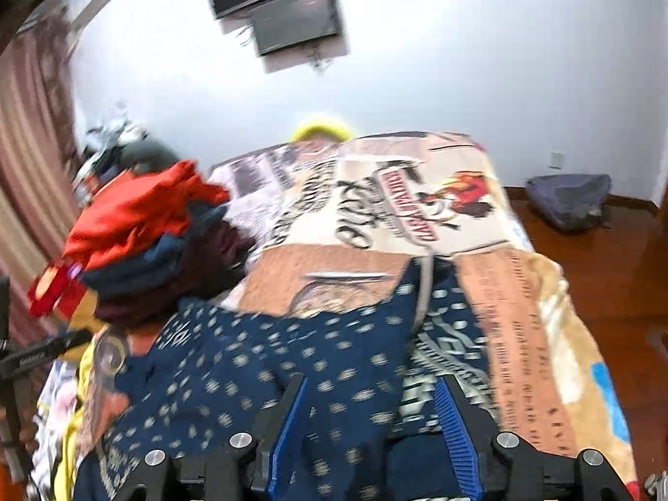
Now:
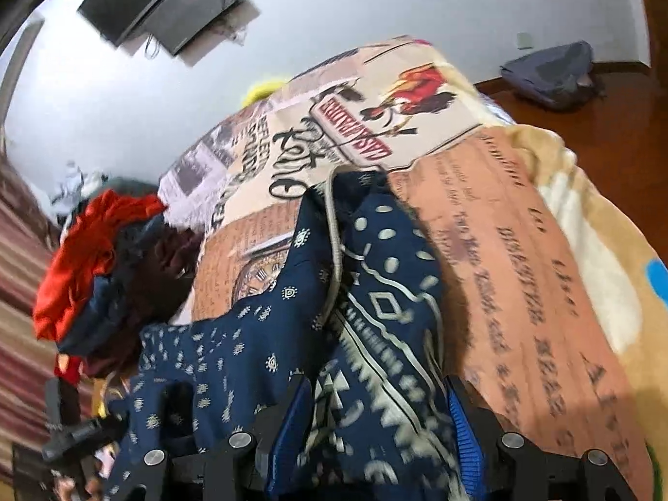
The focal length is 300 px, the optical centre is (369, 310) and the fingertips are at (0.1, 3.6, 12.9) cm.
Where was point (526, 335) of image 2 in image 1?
[518, 380]
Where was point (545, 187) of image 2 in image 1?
[542, 302]
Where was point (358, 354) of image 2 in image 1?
[430, 369]
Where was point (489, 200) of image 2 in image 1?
[510, 302]
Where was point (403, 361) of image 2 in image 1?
[461, 377]
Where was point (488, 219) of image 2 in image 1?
[508, 314]
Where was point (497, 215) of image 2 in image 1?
[513, 313]
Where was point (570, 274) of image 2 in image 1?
[546, 356]
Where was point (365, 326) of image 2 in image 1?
[435, 355]
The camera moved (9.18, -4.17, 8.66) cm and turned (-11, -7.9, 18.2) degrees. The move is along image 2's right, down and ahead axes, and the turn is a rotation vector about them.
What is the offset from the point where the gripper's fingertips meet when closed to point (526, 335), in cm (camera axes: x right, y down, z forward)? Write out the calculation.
Match in image 1: (518, 380)
Lens distortion: noticeable, but triangulation still works here
With the camera's turn undone = (518, 380) rotated by (11, 7.9, -18.2) degrees = (578, 265)
Shift in y = 265 - 335 = -70 px
Pixels from centre = 265 - 310 = -45 px
Depth = (focal length × move down - pixels from centre × move ahead) / shift = (300 × (-4.17) - (-45) × 8.66) / (-70) = (-1251 - (-389.7)) / (-70) = -861.3 / (-70) = 12.3 cm
Right of the camera ≈ 7.1 cm
Down from the camera ≈ 1.1 cm
Offset = (right, down, depth) - fingertips = (7.1, 1.1, 12.3) - (0.1, 3.6, 12.9) = (7.0, -2.5, -0.6) cm
Between the fingers? no
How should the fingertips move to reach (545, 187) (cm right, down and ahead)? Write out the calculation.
Match in image 1: (542, 302)
Lens distortion: noticeable, but triangulation still works here
With the camera's turn undone = (542, 302) rotated by (11, 7.9, -18.2) degrees = (588, 171)
Shift in x = 588 - 545 = 43 px
Pixels from centre = 588 - 369 = 219 px
Depth = (focal length × move right - pixels from centre × move ahead) / shift = (300 × 9.18 - 219 × 8.66) / 43 = (2754 - 1896.54) / 43 = 857.46 / 43 = 19.9 cm
Right of the camera ≈ 14.4 cm
Down from the camera ≈ -10.1 cm
Offset = (right, down, depth) - fingertips = (14.4, -10.1, 19.9) - (0.1, 3.6, 12.9) = (14.3, -13.7, 7.0) cm
Between the fingers? no
